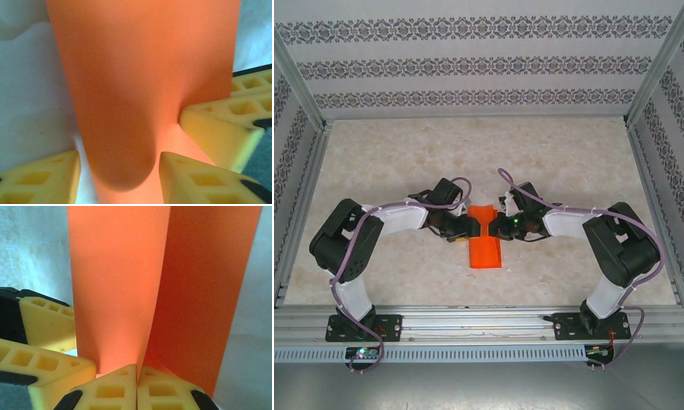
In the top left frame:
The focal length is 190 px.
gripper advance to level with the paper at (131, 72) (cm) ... 1.0
